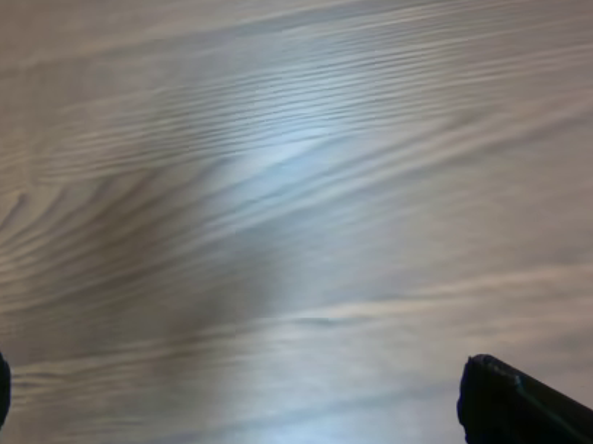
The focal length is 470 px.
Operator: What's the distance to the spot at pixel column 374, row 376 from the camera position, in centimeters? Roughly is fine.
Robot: Depth: 36 cm.
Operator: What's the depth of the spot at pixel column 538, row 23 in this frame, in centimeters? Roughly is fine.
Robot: The depth is 36 cm.
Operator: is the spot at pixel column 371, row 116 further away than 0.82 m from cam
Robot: Nope.
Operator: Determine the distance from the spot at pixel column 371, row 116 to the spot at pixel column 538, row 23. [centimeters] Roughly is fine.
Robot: That's roughly 14 cm.
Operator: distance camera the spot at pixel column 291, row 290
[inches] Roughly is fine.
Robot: About 14 in from the camera.
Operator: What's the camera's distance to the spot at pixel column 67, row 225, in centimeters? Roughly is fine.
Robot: Somewhere near 32 cm.
